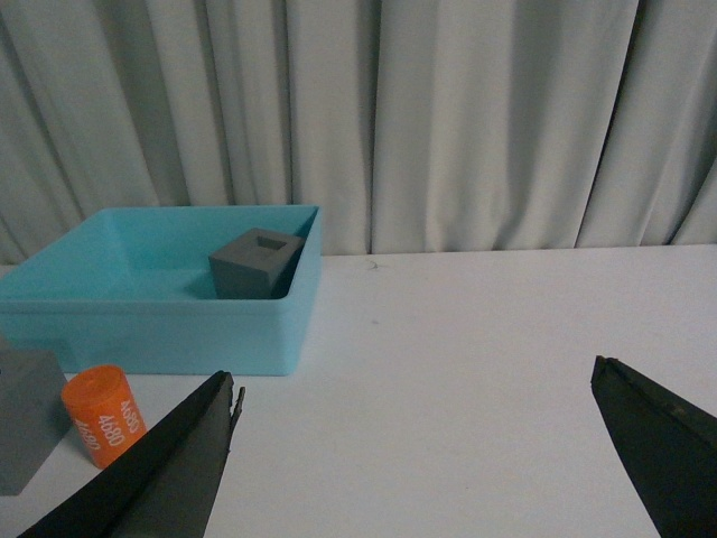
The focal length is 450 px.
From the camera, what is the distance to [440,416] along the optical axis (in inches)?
16.83

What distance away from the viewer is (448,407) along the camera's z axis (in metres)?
0.437

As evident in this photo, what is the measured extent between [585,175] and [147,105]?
1.998 ft

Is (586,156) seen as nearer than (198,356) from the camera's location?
No

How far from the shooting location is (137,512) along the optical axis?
0.064 metres

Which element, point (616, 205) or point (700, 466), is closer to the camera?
point (700, 466)

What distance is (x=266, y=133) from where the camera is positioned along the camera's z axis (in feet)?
1.931

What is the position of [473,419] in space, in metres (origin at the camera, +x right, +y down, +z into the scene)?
(0.109, 0.139, 0.424)

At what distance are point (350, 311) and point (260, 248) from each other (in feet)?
0.456

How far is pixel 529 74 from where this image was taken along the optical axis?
1.858 feet

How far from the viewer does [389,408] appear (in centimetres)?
43.9

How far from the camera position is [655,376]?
467 millimetres

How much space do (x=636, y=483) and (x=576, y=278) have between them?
0.603 metres

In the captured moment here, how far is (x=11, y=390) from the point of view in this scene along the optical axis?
356 millimetres

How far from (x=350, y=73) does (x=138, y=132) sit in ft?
0.987

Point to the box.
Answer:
(156, 324)

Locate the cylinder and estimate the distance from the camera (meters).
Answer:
(104, 415), 0.351 meters

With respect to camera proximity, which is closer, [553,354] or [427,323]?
[553,354]

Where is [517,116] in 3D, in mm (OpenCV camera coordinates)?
(212, -213, 598)
